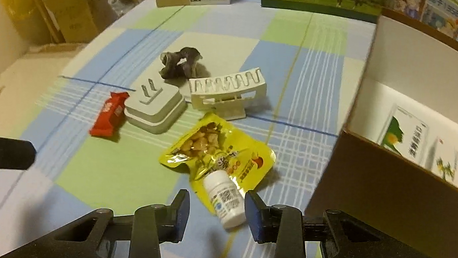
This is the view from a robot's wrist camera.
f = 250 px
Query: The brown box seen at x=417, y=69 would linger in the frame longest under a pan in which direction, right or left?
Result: Right.
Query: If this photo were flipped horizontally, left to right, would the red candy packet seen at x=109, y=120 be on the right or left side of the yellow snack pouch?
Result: Right.
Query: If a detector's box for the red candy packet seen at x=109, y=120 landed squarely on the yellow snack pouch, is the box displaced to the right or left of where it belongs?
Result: Right.
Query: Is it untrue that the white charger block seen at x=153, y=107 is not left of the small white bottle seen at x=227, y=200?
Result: Yes.
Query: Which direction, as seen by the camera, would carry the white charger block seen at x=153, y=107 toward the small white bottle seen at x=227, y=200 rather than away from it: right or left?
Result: Right.
